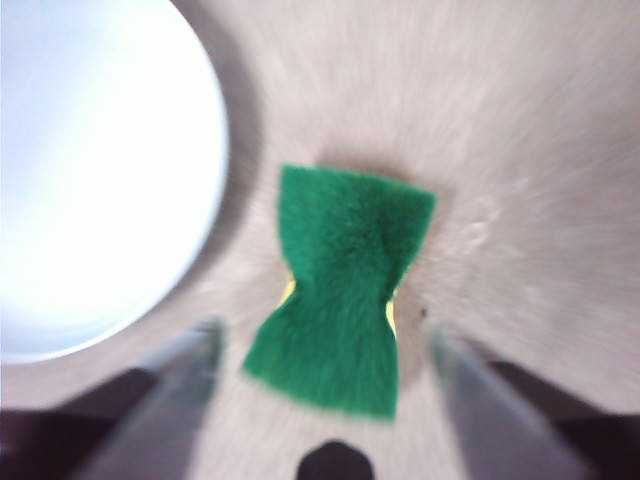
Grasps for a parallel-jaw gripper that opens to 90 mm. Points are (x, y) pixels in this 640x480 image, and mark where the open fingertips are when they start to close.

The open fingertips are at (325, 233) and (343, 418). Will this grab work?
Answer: No

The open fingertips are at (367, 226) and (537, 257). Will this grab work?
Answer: No

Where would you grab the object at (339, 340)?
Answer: [[261, 269], [420, 304]]

